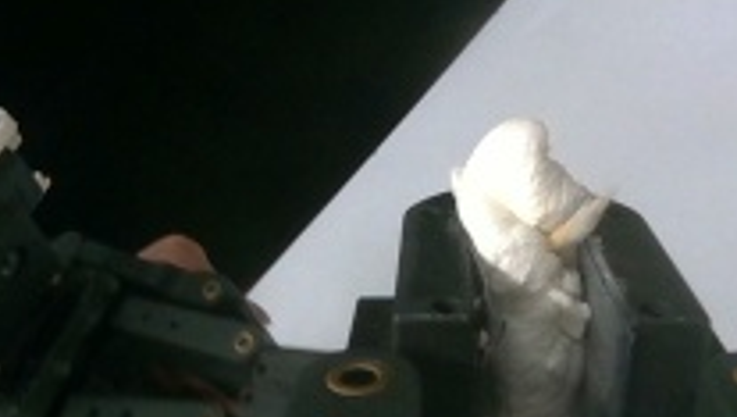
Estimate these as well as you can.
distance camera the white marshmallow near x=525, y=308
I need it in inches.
3.5

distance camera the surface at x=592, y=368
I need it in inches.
3.4

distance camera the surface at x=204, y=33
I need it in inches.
36.1

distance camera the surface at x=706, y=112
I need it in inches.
13.0

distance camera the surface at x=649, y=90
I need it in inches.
14.4

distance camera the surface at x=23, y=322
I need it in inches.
8.3

